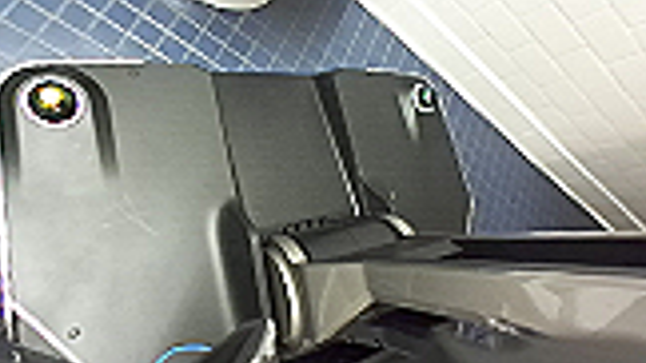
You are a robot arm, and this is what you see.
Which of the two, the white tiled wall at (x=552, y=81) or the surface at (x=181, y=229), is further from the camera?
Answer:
Looks like the white tiled wall at (x=552, y=81).
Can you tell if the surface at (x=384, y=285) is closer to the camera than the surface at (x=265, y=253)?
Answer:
yes
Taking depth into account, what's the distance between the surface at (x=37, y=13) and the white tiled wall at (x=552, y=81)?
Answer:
My estimate is 125.2 centimeters.
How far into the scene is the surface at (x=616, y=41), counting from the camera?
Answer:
I'd estimate 88.5 centimeters.
